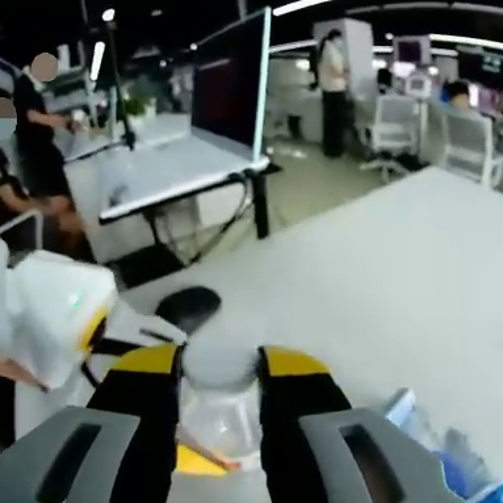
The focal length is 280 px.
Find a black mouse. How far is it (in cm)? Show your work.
Pixel: (188, 305)
Edges: (175, 292), (203, 322)
Apparent size = √((203 - 175)² + (322 - 292)²) = 41 px
Actual size ≈ 5.4 cm
Distance from the camera = focal length × actual size / apparent size = 280 × 5.4 / 41 = 36.9 cm
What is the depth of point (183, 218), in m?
2.014
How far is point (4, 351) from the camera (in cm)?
9.2
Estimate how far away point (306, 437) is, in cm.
4.8
